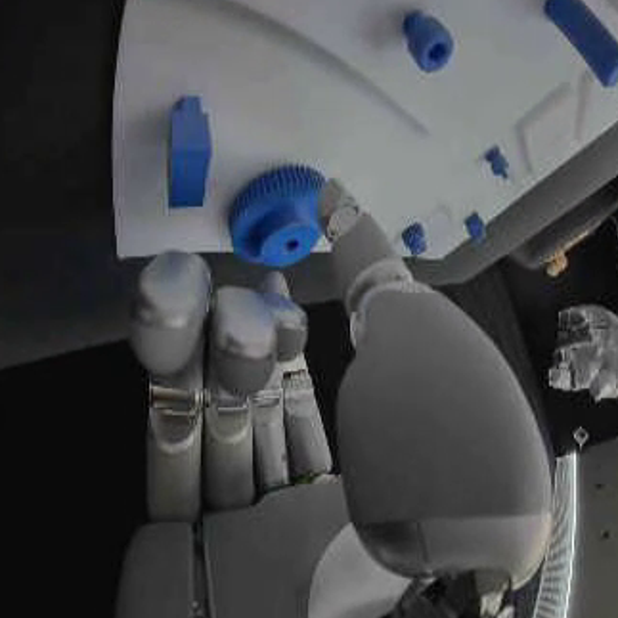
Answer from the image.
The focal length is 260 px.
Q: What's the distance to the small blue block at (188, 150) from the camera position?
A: 66 millimeters.
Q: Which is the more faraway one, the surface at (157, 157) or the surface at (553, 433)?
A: The surface at (553, 433).
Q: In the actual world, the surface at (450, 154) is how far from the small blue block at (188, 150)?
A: 159 millimeters.
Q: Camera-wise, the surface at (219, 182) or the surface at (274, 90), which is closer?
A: The surface at (274, 90).
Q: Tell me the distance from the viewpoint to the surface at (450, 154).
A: 146 millimeters.
